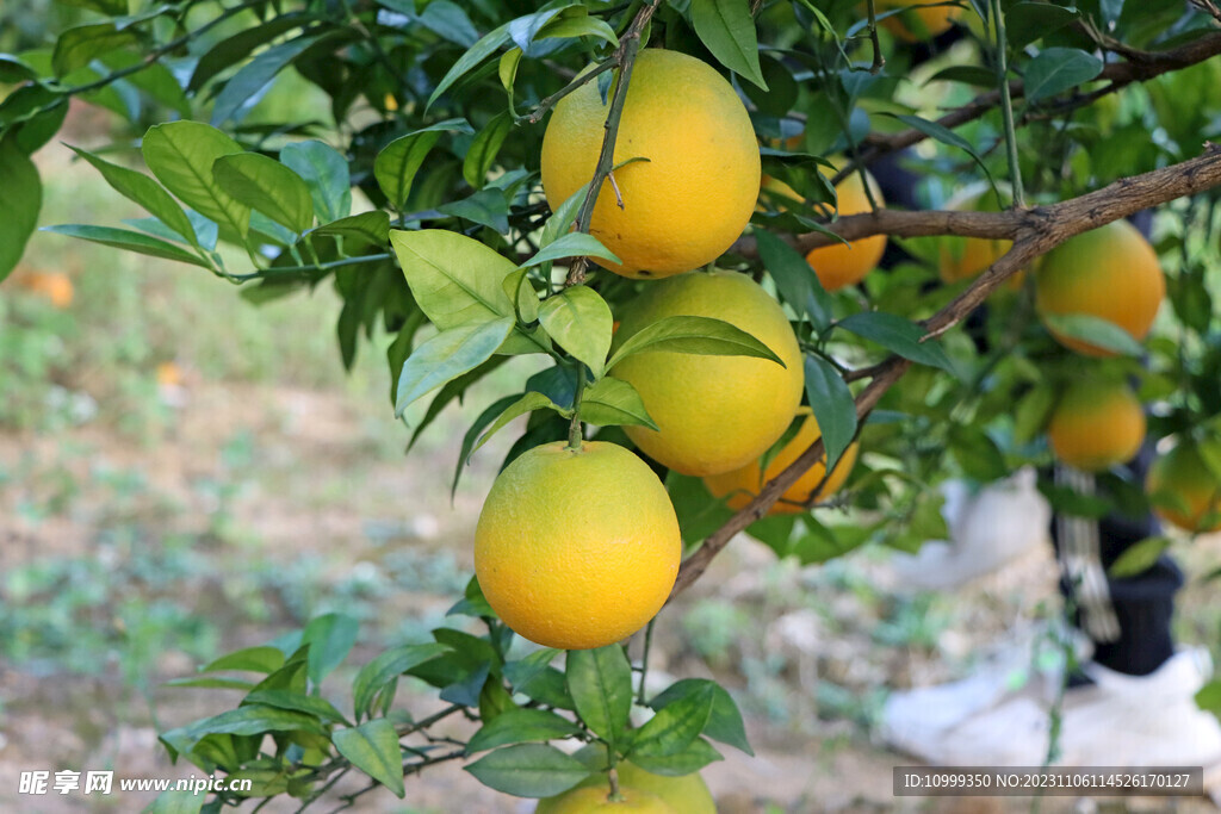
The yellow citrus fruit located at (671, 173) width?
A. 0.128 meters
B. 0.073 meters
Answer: B
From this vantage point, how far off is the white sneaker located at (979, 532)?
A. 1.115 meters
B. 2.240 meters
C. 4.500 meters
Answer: B
